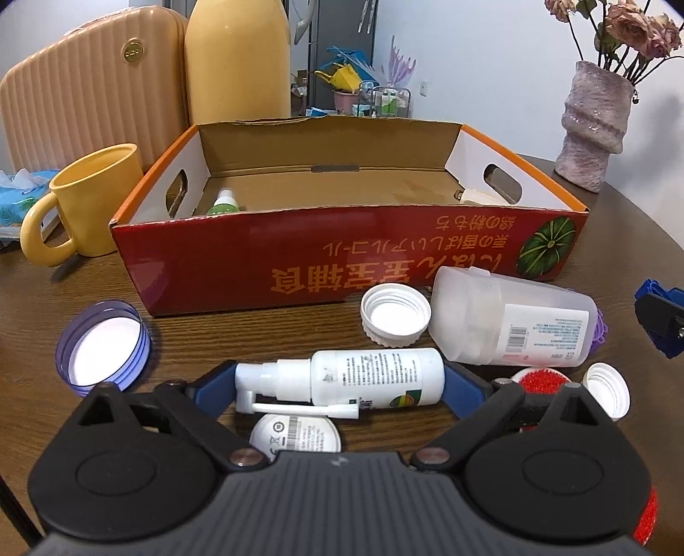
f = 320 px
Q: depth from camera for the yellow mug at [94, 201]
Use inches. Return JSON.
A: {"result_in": 7.9}
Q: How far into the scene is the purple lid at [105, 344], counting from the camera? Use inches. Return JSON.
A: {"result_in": 6.3}
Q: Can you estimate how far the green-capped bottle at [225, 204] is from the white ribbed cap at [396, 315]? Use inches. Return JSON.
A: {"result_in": 6.3}
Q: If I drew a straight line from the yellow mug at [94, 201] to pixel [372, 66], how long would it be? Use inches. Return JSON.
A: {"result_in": 112.1}
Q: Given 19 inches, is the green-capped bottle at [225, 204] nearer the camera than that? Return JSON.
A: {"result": true}
